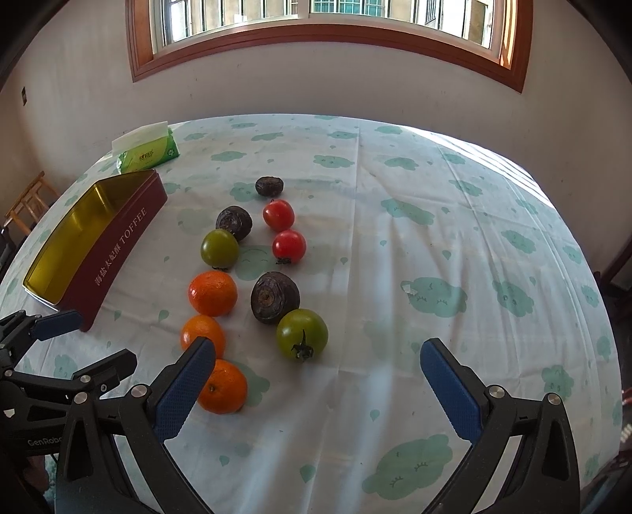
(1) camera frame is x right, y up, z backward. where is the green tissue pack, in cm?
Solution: -33.3, 23.8, -35.1
